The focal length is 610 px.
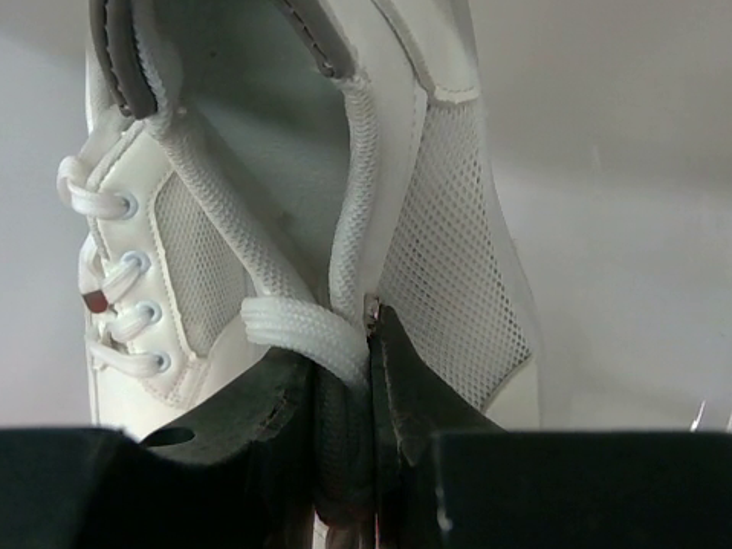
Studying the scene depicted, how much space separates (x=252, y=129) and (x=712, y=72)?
0.537ft

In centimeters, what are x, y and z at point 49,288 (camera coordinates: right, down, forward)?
(-15.4, 0.7, 29.4)

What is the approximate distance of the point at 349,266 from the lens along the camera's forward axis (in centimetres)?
12.8

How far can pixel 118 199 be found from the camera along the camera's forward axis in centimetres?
19.5

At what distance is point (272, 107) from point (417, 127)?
3.2 cm

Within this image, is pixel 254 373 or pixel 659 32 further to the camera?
pixel 659 32

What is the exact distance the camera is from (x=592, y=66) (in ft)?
0.703

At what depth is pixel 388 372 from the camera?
0.330 ft

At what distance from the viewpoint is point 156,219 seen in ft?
0.668

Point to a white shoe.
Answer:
(336, 116)

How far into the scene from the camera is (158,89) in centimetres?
11.7

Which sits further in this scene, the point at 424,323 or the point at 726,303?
the point at 726,303

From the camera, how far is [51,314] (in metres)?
0.300

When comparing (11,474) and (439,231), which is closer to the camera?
(11,474)

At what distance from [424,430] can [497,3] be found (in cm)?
18.9

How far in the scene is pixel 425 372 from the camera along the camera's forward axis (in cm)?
10.1

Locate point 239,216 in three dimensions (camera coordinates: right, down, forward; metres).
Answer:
(-0.027, -0.012, 0.128)

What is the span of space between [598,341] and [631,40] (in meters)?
0.116
